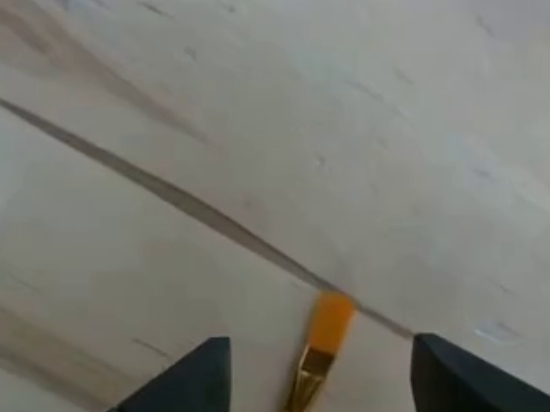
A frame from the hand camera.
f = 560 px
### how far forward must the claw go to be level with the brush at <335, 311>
0.4 in

